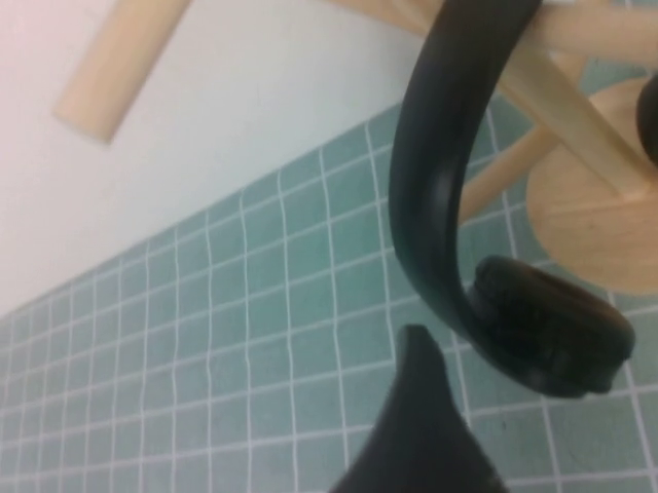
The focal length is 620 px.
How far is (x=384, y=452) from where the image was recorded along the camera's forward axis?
0.069 meters

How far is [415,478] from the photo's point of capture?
6.2 cm

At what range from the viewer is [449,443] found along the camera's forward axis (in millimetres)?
71

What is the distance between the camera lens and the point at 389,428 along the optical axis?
7.6cm

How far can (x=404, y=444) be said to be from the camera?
70 mm

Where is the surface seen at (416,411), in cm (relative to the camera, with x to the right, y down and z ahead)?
(1.2, 2.0, 7.9)

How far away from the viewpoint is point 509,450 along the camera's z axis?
32.9 cm

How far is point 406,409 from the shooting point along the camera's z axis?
80 millimetres

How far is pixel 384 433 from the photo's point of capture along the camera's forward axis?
7.2 centimetres

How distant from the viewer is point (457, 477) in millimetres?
62
